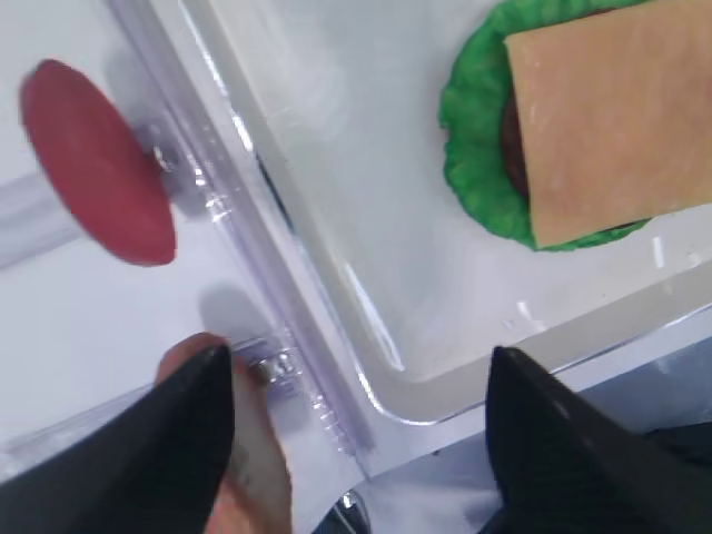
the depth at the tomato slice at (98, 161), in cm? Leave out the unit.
18.0
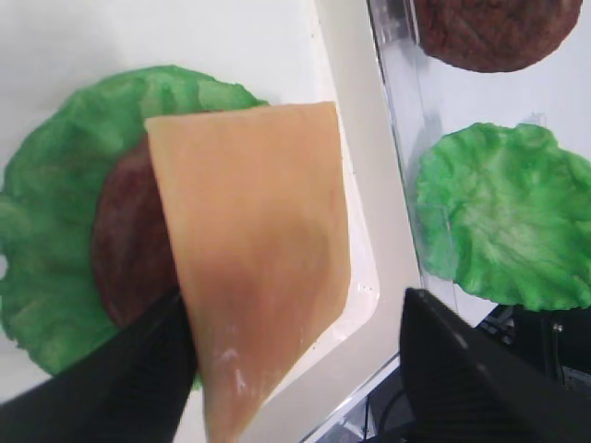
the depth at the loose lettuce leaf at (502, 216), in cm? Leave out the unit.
25.9
